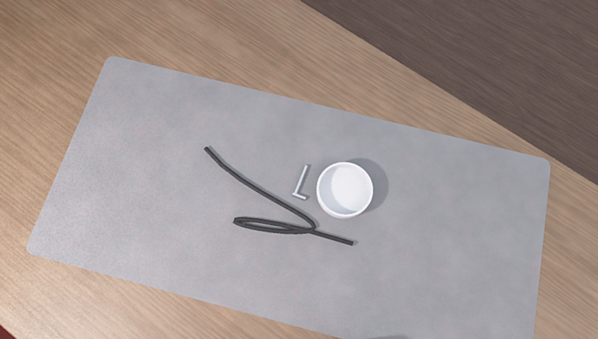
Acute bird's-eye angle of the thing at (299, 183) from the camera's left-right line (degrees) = 69
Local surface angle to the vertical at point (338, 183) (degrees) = 90
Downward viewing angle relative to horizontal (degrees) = 73
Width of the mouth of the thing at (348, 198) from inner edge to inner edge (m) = 0.07
